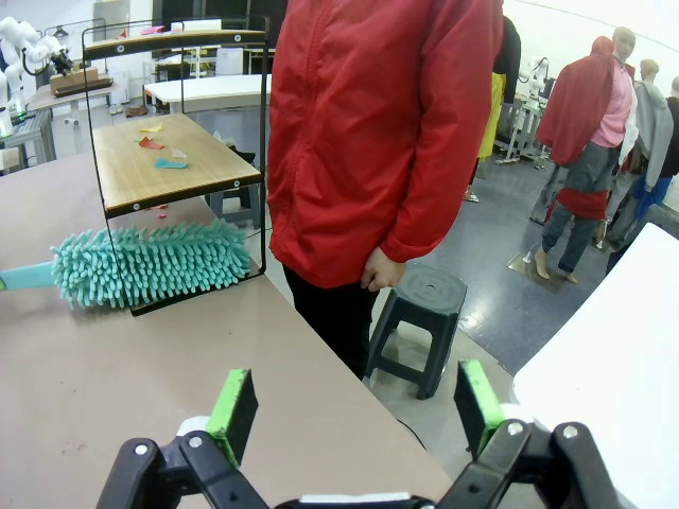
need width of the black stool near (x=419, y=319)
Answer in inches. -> roughly 10.8 in
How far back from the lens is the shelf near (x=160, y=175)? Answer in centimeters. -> roughly 45.2 cm
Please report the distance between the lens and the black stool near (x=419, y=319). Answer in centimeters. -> roughly 126.6 cm
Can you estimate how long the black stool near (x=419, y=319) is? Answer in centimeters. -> roughly 42.5 cm
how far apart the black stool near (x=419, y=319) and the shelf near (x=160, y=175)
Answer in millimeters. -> roughly 1004 mm
